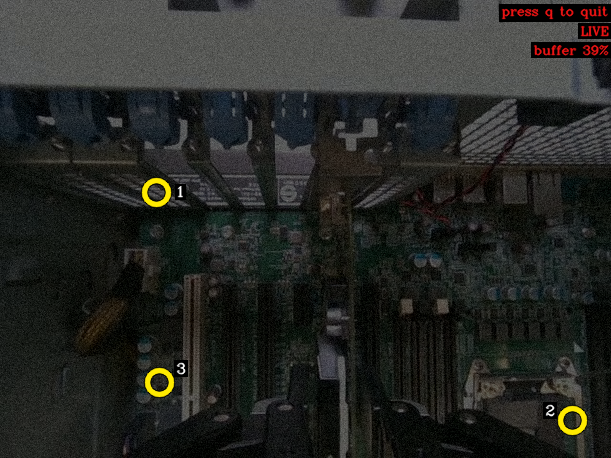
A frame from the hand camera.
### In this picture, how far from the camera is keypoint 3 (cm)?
21.3 cm

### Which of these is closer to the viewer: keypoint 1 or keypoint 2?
keypoint 1

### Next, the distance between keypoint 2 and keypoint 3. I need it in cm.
25.1 cm

